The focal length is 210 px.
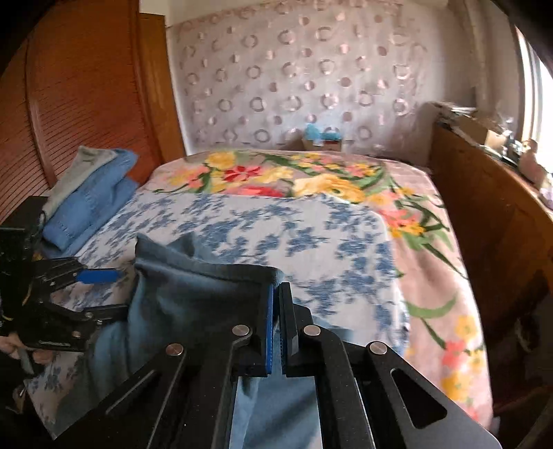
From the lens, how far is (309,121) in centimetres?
179.4

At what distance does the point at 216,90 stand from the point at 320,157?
145.1 centimetres

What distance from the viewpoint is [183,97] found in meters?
1.87

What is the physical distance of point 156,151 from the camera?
116.4 centimetres

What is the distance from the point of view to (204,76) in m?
1.69

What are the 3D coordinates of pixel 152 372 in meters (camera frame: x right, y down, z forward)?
(-0.039, 0.043, 0.055)

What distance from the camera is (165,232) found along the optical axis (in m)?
0.29

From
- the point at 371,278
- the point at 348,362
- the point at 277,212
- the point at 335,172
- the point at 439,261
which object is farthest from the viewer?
the point at 335,172

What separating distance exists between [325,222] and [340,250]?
50 mm

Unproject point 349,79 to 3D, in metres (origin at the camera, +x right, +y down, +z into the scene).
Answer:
(0.678, -1.396, 1.442)

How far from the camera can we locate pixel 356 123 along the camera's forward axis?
5.485ft

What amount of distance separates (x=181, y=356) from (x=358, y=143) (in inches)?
83.37

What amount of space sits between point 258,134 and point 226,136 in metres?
0.34

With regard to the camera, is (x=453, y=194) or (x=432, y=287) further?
(x=453, y=194)

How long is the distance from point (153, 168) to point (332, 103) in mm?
1554

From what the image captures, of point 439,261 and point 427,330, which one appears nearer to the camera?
point 427,330

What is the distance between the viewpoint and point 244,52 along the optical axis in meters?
1.47

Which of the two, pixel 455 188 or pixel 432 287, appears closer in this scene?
pixel 432 287

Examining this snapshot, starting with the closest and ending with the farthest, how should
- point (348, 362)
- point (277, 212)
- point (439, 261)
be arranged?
point (348, 362) < point (277, 212) < point (439, 261)

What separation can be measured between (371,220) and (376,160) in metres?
1.06

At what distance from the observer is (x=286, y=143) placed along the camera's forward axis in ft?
6.51

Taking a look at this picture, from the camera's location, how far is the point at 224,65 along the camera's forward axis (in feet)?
5.21

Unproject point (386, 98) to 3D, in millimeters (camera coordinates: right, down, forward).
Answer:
(1007, -1244, 1435)
